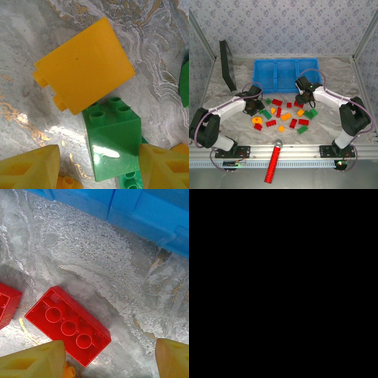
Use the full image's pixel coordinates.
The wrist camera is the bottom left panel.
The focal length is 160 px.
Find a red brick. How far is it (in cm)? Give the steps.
Position in the image: (67, 325)
Edge pixels: (39, 299), (100, 352)
Span in pixels = sqrt((100 - 39)**2 + (352 - 299)**2) = 81 px
True span ~ 6.4 cm
Distance from the camera = focal length * true span / span in pixels = 160 * 6.4 / 81 = 12.6 cm
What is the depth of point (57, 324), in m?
0.134
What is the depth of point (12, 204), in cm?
13.3
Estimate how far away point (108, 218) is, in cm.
10.5
